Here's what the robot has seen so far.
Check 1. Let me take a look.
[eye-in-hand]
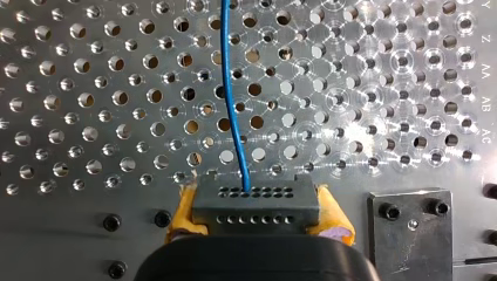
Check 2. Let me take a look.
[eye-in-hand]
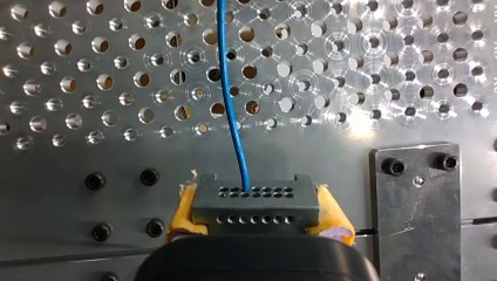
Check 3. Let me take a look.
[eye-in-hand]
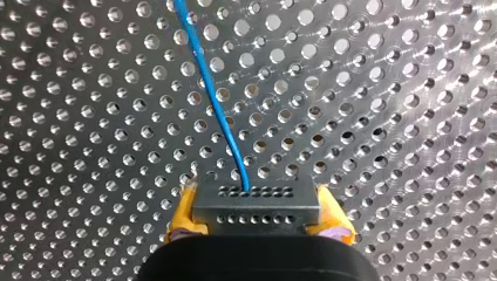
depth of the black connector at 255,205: 11 centimeters
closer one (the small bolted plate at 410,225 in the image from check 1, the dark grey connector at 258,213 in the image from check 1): the dark grey connector
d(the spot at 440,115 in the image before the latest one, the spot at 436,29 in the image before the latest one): 5 centimeters
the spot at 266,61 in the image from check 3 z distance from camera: 23 centimeters
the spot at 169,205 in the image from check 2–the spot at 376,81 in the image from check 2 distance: 14 centimeters
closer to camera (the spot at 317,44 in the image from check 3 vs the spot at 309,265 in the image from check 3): the spot at 309,265 in the image from check 3
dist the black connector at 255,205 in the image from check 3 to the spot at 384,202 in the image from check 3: 17 centimeters
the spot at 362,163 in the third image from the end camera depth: 22 centimeters
